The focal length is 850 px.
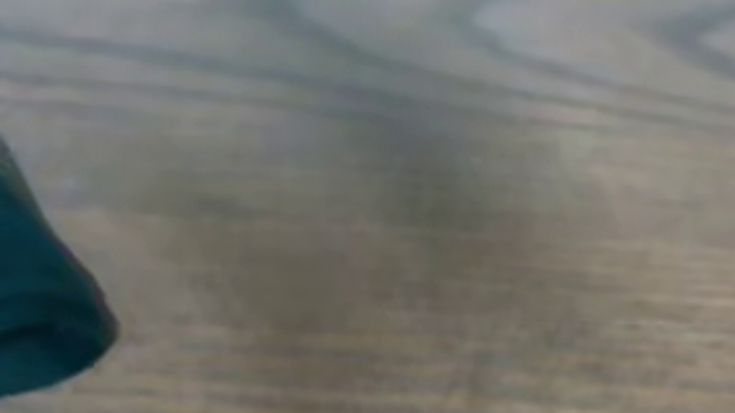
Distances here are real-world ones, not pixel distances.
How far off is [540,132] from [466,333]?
0.103 metres

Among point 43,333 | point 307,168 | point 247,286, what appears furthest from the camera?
point 307,168

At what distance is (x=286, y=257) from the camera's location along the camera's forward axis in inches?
13.97

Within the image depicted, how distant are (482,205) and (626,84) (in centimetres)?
9.8

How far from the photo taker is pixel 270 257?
355mm

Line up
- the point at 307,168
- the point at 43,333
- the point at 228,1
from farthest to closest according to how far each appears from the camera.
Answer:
the point at 228,1 → the point at 307,168 → the point at 43,333

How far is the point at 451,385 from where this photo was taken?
0.330m

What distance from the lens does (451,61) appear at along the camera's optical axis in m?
0.400

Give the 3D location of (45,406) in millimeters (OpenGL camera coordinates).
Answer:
(-115, -73, -326)

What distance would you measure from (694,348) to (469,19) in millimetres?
187

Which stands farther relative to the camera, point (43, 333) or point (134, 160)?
point (134, 160)

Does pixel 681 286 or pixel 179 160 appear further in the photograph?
pixel 179 160

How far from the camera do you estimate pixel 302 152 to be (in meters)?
0.377

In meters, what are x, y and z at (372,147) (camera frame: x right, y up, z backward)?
(0.004, 0.025, -0.379)

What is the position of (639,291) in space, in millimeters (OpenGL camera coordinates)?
(116, -36, -348)

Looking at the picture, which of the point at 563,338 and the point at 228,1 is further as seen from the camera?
the point at 228,1

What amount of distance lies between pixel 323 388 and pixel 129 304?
0.266 feet

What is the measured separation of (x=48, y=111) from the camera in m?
0.384

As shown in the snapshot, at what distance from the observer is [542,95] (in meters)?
0.393

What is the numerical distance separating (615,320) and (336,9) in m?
0.193

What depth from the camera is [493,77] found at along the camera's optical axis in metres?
0.397

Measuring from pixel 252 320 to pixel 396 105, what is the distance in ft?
0.382

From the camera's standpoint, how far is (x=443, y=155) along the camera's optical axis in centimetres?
37.7
